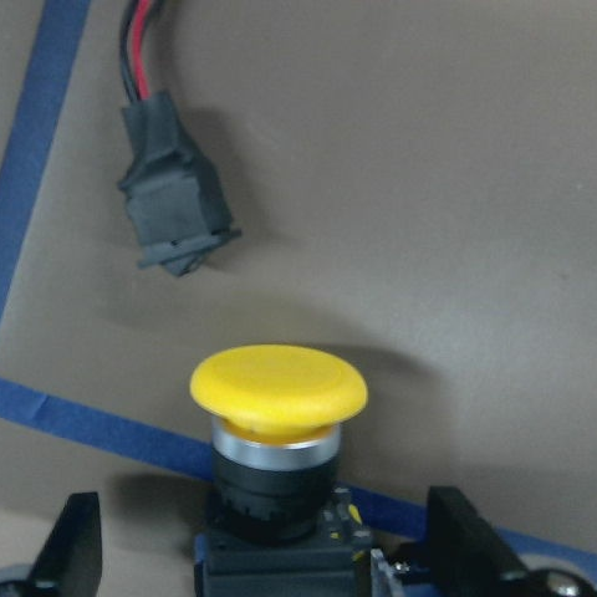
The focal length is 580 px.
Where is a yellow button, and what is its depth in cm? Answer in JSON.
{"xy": [276, 391], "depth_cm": 12.2}
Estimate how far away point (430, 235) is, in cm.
14.6
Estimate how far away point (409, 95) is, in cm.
14.1
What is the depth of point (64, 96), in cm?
13.7
